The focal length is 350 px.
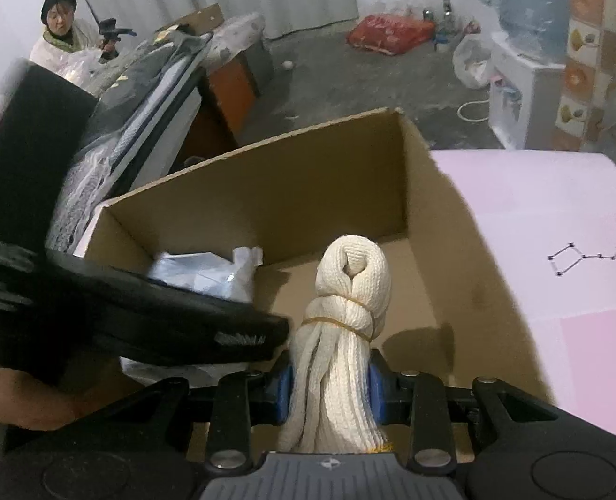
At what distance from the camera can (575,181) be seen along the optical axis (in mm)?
257

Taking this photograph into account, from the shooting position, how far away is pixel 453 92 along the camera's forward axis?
48.35 inches

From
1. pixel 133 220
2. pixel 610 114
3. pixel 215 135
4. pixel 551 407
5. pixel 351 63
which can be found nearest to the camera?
pixel 551 407

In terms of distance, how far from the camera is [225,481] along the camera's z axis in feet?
0.154

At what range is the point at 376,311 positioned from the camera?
0.126m

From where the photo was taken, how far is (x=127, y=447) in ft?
0.171

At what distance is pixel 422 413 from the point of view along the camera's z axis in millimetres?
70

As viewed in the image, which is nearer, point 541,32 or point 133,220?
point 133,220

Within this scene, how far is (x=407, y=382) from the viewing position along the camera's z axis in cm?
9.3

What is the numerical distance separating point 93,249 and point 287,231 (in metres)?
0.144

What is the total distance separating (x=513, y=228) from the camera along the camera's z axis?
0.806ft

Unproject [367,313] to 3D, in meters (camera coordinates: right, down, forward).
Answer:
(0.021, 0.023, 0.123)

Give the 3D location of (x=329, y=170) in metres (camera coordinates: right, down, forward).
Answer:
(0.014, -0.053, 0.227)

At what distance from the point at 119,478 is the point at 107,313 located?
0.055 metres

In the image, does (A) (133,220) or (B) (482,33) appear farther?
(B) (482,33)

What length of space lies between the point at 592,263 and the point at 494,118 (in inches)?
38.63

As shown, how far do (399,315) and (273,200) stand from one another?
4.70 inches
